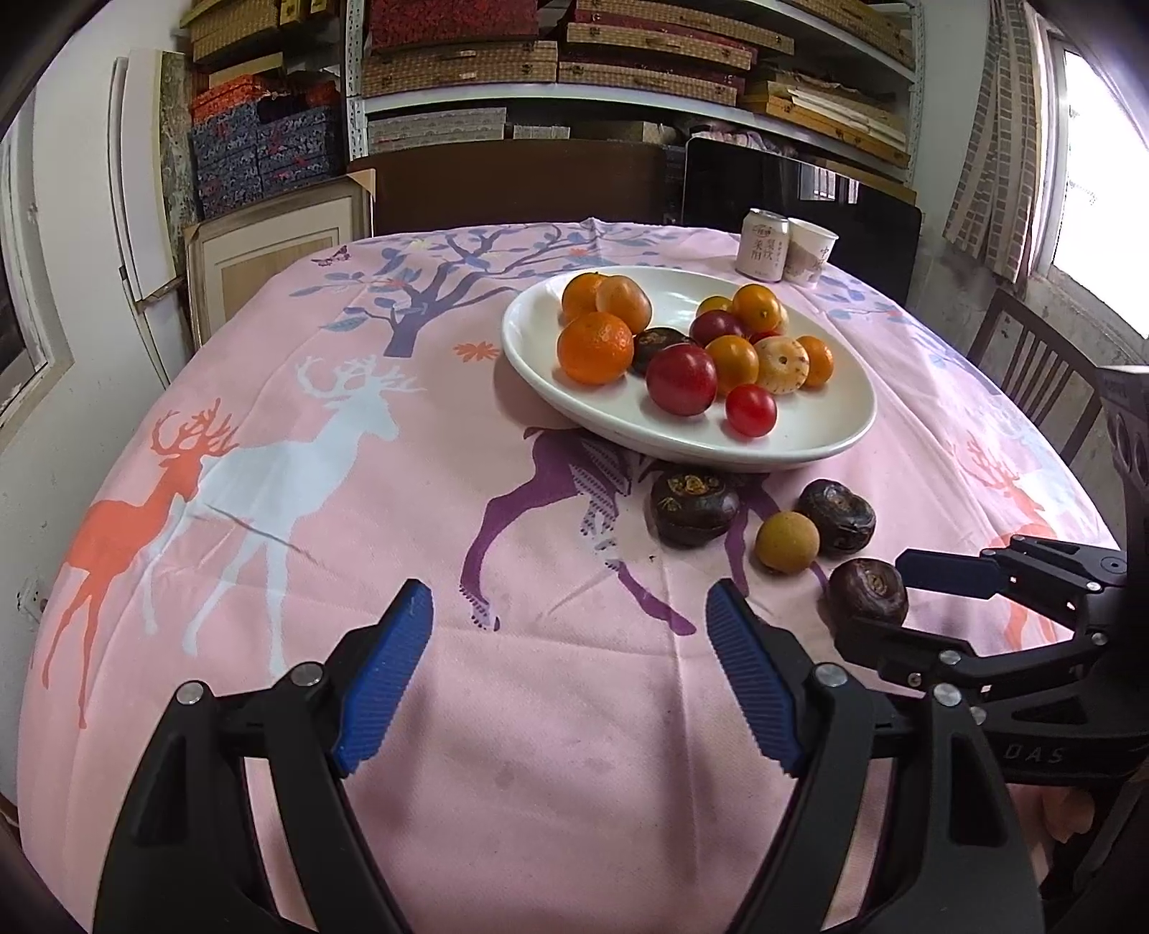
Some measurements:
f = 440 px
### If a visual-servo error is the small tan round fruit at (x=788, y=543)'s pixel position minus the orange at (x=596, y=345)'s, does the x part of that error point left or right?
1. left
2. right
2

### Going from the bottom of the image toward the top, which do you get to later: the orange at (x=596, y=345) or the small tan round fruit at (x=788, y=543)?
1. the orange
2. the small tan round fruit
1

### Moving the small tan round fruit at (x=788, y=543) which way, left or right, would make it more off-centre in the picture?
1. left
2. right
2

